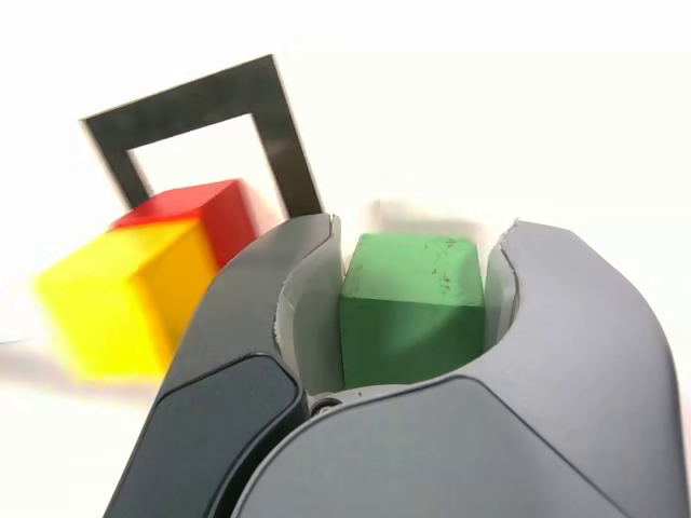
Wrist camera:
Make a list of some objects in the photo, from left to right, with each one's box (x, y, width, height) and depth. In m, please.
1. yellow cube: [36, 220, 180, 160]; 0.127 m
2. black square frame: [82, 55, 241, 163]; 0.168 m
3. red cube: [112, 179, 145, 90]; 0.171 m

